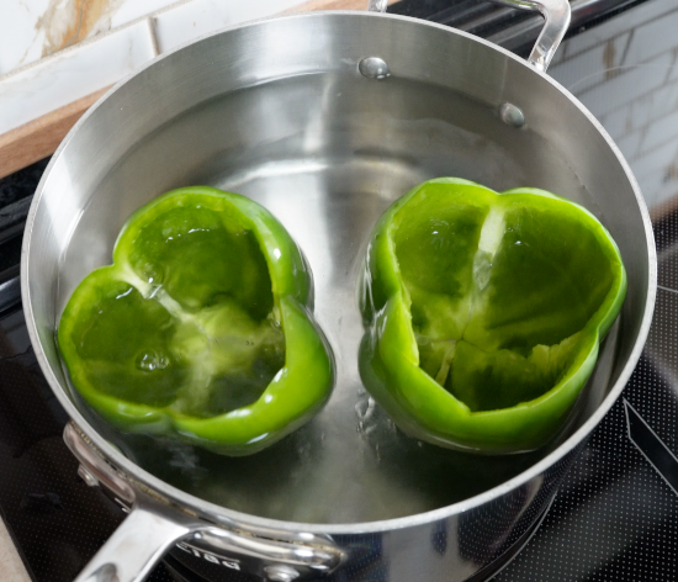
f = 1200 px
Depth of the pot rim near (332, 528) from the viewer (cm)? 38.4cm
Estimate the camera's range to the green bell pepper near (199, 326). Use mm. 508mm
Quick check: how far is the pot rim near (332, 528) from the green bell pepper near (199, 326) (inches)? 5.9in
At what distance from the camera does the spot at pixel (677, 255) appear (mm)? 533mm
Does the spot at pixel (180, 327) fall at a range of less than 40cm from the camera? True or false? false
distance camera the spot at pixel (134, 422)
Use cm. 45.8cm
